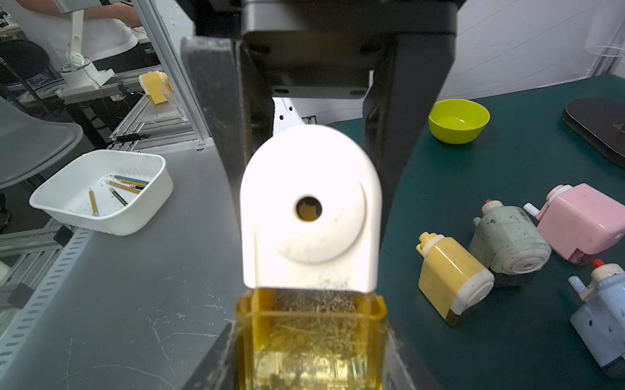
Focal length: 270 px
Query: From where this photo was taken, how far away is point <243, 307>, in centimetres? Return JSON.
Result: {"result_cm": 8.9}
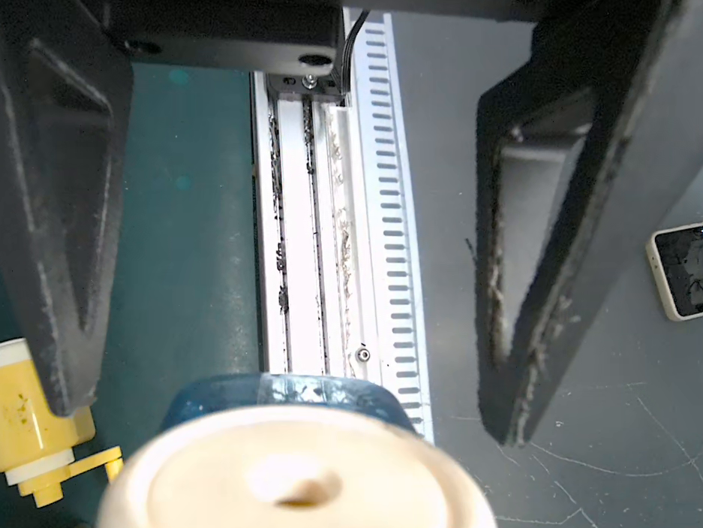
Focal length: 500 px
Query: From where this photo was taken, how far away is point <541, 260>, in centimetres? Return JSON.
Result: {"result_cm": 8.7}
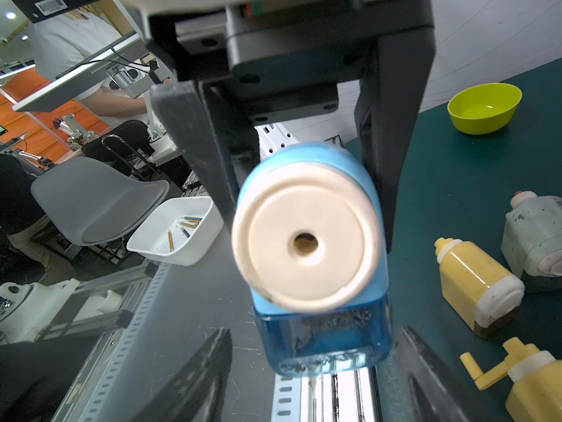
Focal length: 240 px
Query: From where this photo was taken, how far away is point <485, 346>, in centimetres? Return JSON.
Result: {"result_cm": 23.5}
